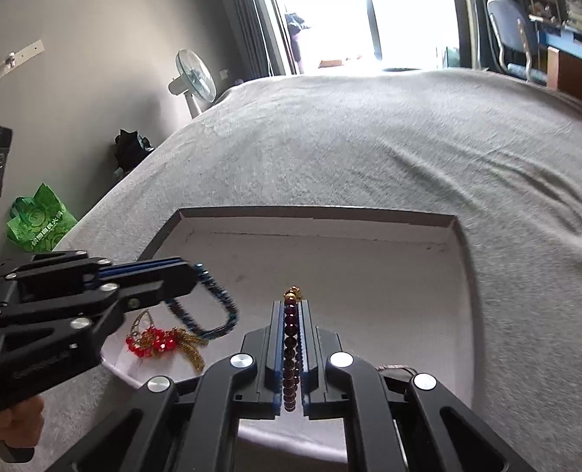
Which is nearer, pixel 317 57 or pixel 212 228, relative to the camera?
pixel 212 228

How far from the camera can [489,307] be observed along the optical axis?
0.542 feet

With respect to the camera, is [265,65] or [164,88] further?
[265,65]

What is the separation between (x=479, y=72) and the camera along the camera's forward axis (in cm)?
55.8

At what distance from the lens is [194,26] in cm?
151.7

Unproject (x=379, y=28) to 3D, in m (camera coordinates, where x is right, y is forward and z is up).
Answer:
(0.787, 1.736, 1.862)

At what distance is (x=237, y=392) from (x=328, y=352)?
34 mm

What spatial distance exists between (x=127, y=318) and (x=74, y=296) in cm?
16.5

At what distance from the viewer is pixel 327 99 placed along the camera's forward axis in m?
0.573

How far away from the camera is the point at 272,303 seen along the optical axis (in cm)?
21.8

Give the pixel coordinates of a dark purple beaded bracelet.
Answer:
[290,351]

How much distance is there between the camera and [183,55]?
49.29 inches

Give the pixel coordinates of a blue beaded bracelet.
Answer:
[209,312]

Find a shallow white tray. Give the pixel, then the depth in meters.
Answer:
[460,273], 0.179 meters

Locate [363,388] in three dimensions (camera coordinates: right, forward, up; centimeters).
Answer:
(2.1, 6.4, -4.3)

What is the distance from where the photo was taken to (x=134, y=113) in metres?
1.307

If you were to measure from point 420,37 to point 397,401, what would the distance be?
263.8 centimetres

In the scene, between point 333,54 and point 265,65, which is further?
point 333,54

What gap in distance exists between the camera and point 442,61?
64.57 inches

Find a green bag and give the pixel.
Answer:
(39, 222)

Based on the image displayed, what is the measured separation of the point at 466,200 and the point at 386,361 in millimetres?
204

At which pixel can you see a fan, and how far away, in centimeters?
[194,79], 132.6 centimeters
